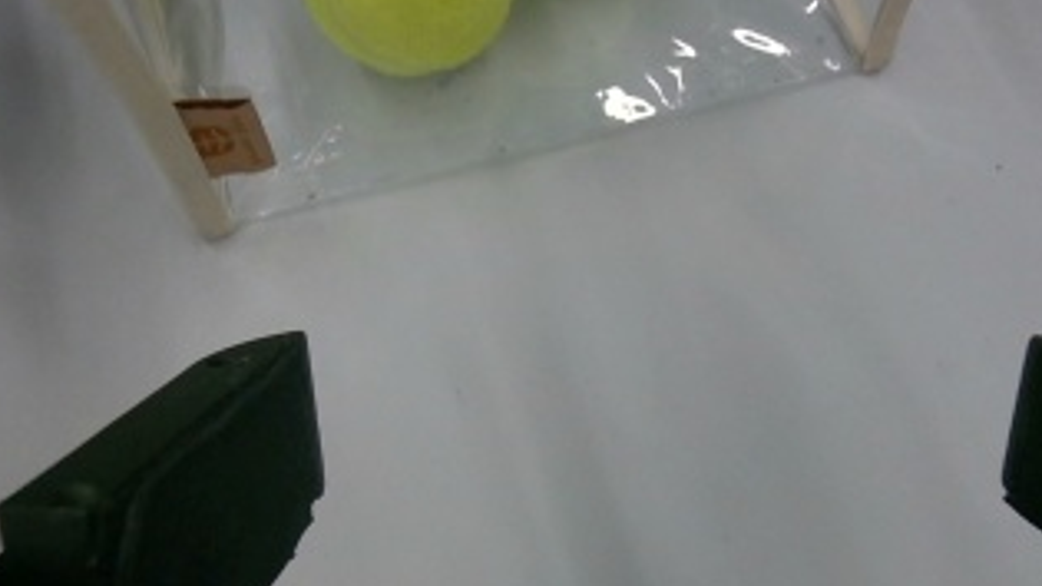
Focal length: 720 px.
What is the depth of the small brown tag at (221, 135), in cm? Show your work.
Physical size: about 1.8 cm
Opposite edges: (194, 139), (263, 129)
Size in pixels = sqrt((263 - 194)^2 + (139 - 129)^2) = 70 px
Distance from the camera = focal length * physical size / size in pixels = 720 * 1.8 / 70 = 18.5 cm
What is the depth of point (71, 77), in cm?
23.6
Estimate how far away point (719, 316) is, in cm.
23.8
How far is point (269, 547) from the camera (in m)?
0.075
